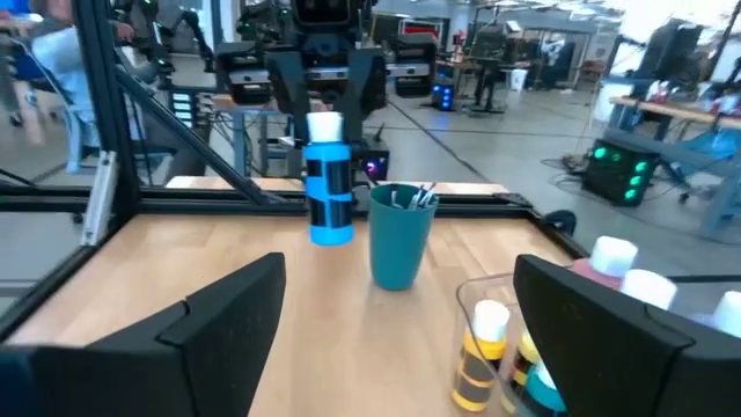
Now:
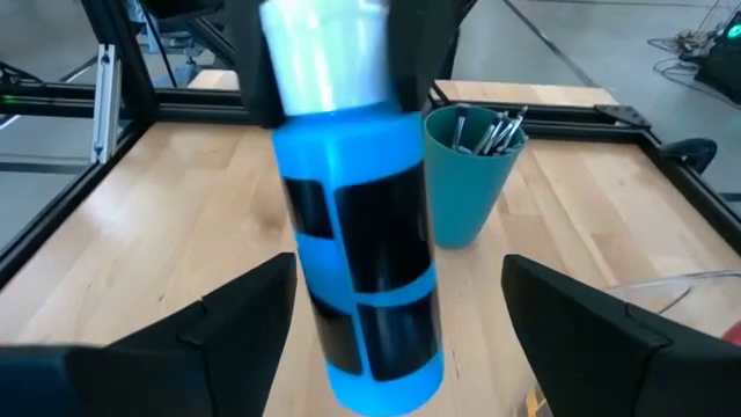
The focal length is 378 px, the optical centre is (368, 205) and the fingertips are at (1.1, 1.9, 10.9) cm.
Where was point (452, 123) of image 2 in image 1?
[388, 193]
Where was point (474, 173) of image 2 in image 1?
[404, 222]
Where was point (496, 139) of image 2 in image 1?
[419, 203]
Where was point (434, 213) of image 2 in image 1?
[380, 261]
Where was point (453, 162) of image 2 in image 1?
[389, 216]
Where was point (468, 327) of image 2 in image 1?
[413, 342]
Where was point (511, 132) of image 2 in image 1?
[428, 198]
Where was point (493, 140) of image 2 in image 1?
[417, 204]
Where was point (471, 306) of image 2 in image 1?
[414, 328]
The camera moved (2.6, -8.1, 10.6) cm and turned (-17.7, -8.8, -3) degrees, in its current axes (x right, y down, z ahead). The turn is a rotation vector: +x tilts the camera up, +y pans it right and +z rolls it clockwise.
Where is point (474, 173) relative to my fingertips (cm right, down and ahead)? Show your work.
Match in image 1: (404, 222)
Lens distortion: small
With the camera's turn undone = (404, 222) rotated by (17.7, 8.8, 3) degrees = (469, 105)
Disparity in y = 105 − 173 = -68 px
Pixels from centre = 105 − 205 = -100 px
Depth = (focal length × move down − pixels from centre × move ahead) ÷ disparity = (378 × (-8.1) − (-100) × 10.6) ÷ (-68) = (-3061.8 − (-1060)) ÷ (-68) = -2001.8 ÷ (-68) = 29.4 cm
Right of the camera = (x − centre x) × depth ÷ focal length = (474 − 368) × 29.4 ÷ 378 = 8.2 cm
Down from the camera = (y − centre y) × depth ÷ focal length = (173 − 205) × 29.4 ÷ 378 = -2.5 cm
Offset = (right, down, depth) − fingertips = (8.2, -2.5, 29.4) − (1.1, 1.9, 10.9) = (7.1, -4.4, 18.5) cm
Between the fingers? no
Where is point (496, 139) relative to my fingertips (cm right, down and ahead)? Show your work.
Match in image 1: (419, 203)
Lens distortion: small
With the camera's turn undone = (419, 203) rotated by (17.7, 8.8, 3) degrees = (488, 84)
Disparity in y = 84 − 139 = -55 px
Pixels from centre = 84 − 205 = -121 px
Depth = (focal length × move down − pixels from centre × move ahead) ÷ disparity = (378 × (-8.1) − (-121) × 10.6) ÷ (-55) = (-3061.8 − (-1282.6)) ÷ (-55) = -1779.2 ÷ (-55) = 32.3 cm
Right of the camera = (x − centre x) × depth ÷ focal length = (496 − 368) × 32.3 ÷ 378 = 10.9 cm
Down from the camera = (y − centre y) × depth ÷ focal length = (139 − 205) × 32.3 ÷ 378 = -5.6 cm
Offset = (right, down, depth) − fingertips = (10.9, -5.6, 32.3) − (1.1, 1.9, 10.9) = (9.8, -7.5, 21.4) cm
Between the fingers? no
